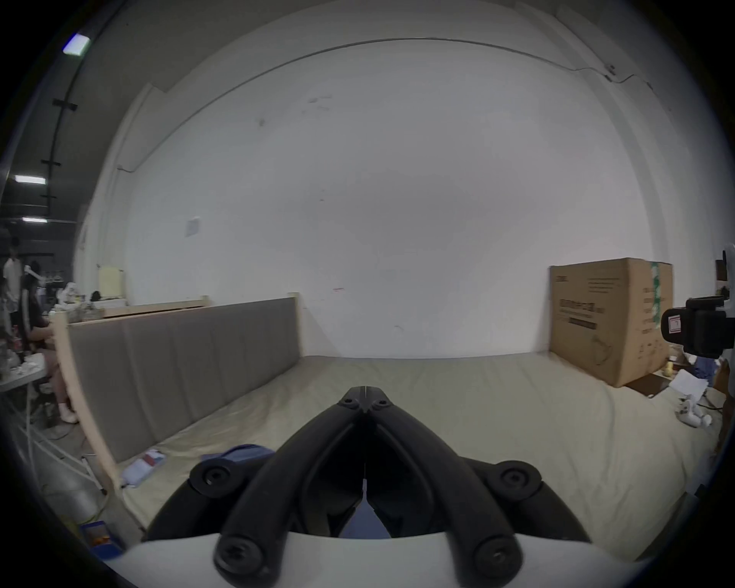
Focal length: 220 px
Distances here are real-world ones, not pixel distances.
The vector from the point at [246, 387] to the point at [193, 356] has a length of 28.2 cm.
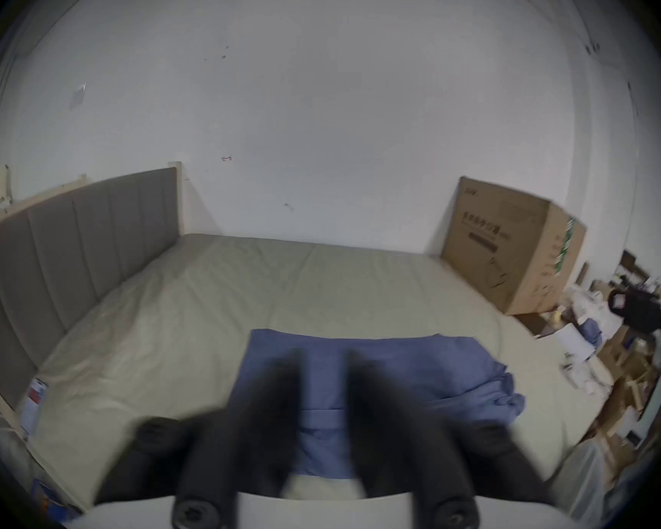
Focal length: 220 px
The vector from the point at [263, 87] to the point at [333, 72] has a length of 33.7 cm.
